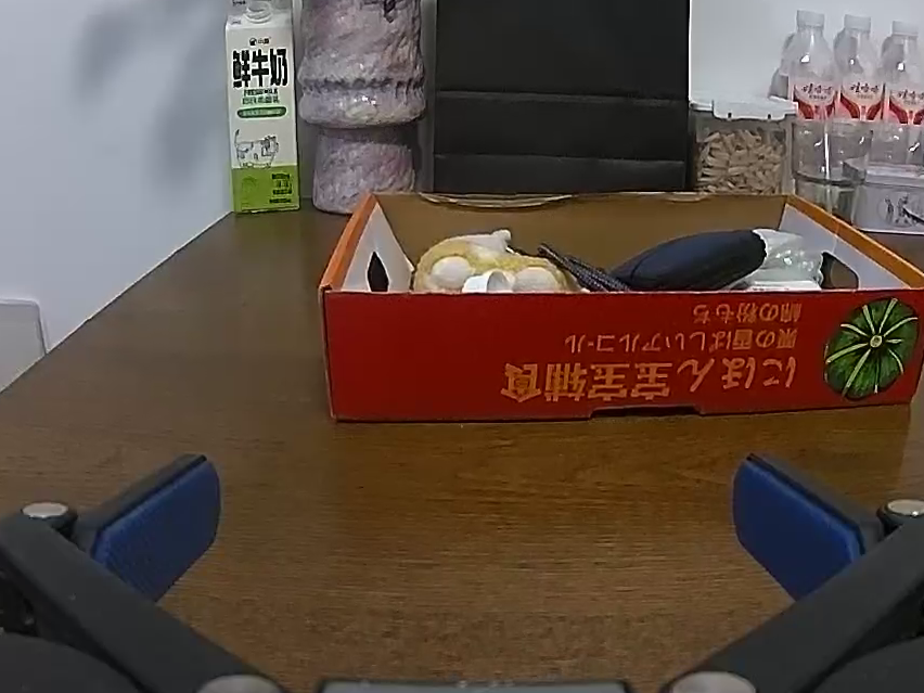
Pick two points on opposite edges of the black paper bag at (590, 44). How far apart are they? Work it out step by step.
Actual size: about 25.2 cm
Edge pixels: (435, 43), (689, 46)
Size in pixels = sqrt((689 - 435)^2 + (46 - 43)^2) = 254 px
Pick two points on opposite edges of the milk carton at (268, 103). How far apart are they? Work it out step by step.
Actual size: about 7.3 cm
Edge pixels: (227, 105), (295, 102)
Size in pixels = sqrt((295 - 227)^2 + (105 - 102)^2) = 68 px
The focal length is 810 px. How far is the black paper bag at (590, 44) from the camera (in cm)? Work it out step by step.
Distance from the camera = focal length * actual size / size in pixels = 810 * 25.2 / 254 = 80.4 cm
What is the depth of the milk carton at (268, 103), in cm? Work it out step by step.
Distance from the camera = focal length * actual size / size in pixels = 810 * 7.3 / 68 = 87.0 cm
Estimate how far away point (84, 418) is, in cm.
40.3
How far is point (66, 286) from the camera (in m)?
1.012
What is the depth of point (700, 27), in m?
0.868
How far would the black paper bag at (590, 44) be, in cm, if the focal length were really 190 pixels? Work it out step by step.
Distance from the camera = focal length * actual size / size in pixels = 190 * 25.2 / 254 = 18.9 cm
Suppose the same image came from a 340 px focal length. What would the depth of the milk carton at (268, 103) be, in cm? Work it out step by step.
Distance from the camera = focal length * actual size / size in pixels = 340 * 7.3 / 68 = 36.5 cm
